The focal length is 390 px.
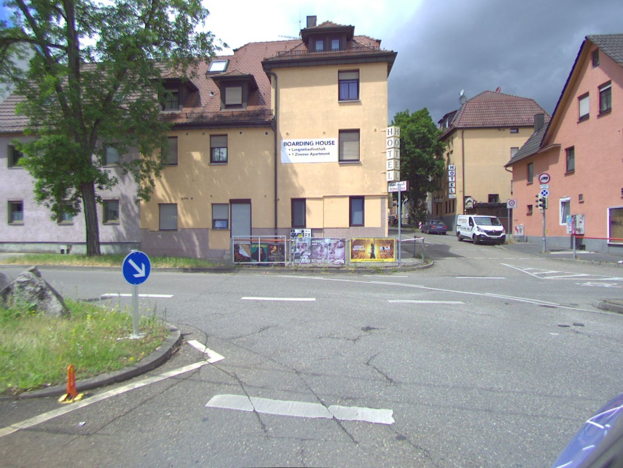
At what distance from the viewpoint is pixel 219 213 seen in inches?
687

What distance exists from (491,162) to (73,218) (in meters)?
38.6

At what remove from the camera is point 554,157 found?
81.6ft

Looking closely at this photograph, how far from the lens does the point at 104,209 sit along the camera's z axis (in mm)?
17782

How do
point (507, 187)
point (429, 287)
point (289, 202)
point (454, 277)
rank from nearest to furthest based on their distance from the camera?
point (429, 287) < point (454, 277) < point (289, 202) < point (507, 187)

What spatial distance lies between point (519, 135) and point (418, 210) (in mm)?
12503

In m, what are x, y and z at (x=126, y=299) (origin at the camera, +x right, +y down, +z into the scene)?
(-3.66, 1.25, 7.46)

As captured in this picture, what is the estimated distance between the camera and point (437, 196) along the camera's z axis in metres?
49.9

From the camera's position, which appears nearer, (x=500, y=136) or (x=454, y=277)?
(x=454, y=277)

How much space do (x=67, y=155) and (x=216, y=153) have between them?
20.6ft

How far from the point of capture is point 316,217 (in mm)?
17118

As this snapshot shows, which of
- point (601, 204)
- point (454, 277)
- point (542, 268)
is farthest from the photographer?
point (601, 204)

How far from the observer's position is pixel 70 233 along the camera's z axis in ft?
58.4

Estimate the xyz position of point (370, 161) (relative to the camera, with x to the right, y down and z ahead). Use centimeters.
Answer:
(256, -302, 1688)

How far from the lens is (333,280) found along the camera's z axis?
10919 millimetres

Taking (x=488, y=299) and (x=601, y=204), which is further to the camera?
(x=601, y=204)

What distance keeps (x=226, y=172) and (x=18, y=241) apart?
10842mm

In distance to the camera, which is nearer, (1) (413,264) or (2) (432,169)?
(1) (413,264)

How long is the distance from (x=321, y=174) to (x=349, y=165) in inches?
50.2

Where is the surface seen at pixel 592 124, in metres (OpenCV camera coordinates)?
(14.79, -5.55, 21.24)

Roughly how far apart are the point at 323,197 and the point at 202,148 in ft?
19.5

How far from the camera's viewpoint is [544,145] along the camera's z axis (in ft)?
82.8

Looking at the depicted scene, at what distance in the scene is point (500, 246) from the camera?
947 inches
